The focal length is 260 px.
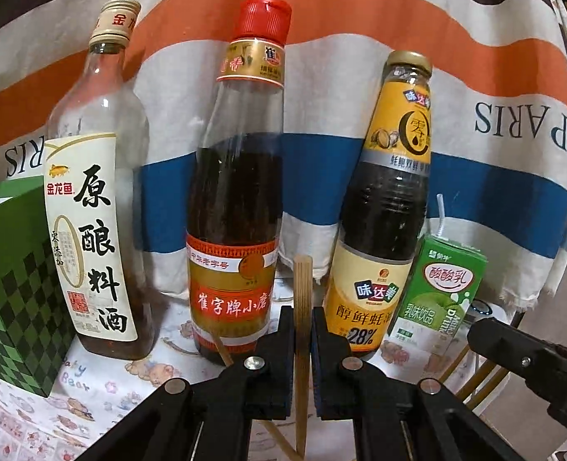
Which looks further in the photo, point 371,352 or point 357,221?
point 371,352

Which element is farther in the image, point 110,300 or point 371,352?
point 371,352

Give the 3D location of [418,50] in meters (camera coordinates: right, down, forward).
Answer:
(0.101, -0.144, 0.142)

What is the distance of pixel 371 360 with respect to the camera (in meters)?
0.190

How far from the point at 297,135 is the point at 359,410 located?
16.9 cm

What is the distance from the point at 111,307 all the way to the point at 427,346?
269 mm

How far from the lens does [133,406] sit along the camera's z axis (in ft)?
0.426

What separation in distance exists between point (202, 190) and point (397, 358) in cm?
21.0

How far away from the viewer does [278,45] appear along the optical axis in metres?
0.122

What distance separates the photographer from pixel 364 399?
5.8 cm

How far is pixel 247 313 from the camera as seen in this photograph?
15.7cm

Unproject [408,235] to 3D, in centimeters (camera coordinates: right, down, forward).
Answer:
(8.2, 0.2, 15.3)

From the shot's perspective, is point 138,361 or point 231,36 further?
point 138,361

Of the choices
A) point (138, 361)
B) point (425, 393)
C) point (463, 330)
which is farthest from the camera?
point (463, 330)

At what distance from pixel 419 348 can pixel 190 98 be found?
0.924ft

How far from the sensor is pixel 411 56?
12.5cm

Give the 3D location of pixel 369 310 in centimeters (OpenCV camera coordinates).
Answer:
(6.1, 5.6, 16.6)

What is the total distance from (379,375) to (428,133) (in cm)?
14.4

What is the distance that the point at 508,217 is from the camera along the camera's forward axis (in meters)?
0.166

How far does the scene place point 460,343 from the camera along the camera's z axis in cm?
21.2

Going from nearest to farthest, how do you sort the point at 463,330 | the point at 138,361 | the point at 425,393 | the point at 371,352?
the point at 425,393 < the point at 138,361 < the point at 371,352 < the point at 463,330

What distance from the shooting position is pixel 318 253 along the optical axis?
0.191m

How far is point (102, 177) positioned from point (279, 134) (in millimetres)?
106
